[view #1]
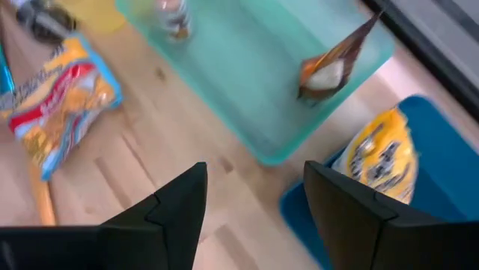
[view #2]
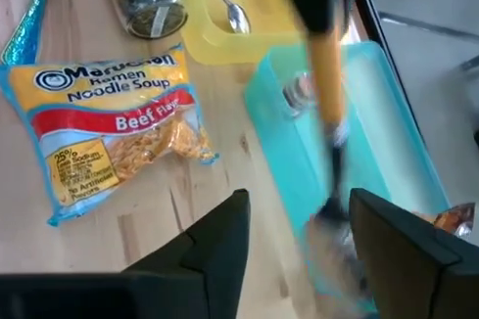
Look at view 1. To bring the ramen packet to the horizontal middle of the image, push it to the right.
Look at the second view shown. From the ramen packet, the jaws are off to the right as seen in the photo.
